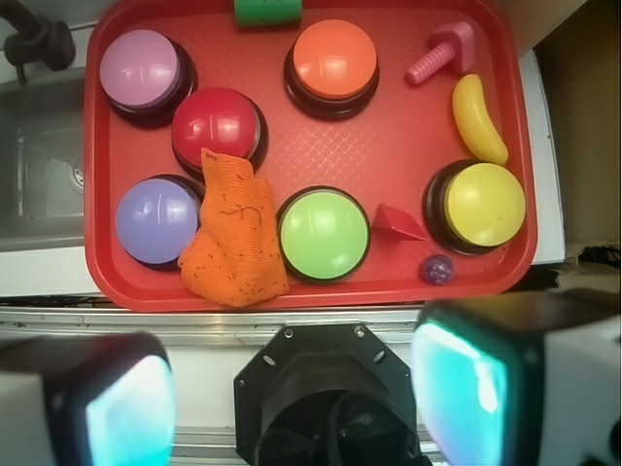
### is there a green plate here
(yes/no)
no

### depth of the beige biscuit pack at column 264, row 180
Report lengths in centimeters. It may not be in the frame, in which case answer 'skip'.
skip

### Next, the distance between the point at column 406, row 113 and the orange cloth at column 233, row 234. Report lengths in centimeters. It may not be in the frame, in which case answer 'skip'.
~20.1 centimetres

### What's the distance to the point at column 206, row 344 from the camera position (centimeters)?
~28.5 centimetres

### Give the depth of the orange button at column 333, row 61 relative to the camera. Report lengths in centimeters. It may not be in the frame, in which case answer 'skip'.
~26.2 centimetres

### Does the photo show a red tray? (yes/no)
yes

